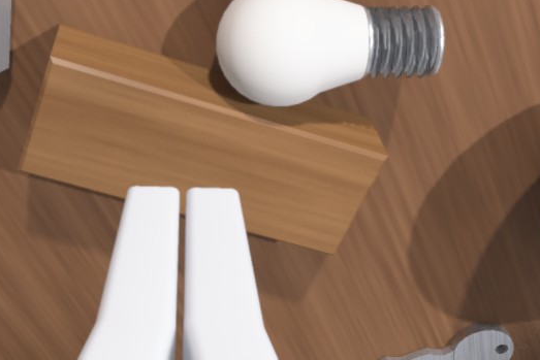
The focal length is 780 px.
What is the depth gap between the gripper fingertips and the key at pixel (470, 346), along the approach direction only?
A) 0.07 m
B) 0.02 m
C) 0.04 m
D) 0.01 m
A

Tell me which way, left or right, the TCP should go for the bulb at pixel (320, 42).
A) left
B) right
B

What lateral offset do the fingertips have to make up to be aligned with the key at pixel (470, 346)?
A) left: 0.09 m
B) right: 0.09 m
B

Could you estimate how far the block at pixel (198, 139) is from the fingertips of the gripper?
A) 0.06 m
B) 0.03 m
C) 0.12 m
A

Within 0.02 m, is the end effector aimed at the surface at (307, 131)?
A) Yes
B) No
B

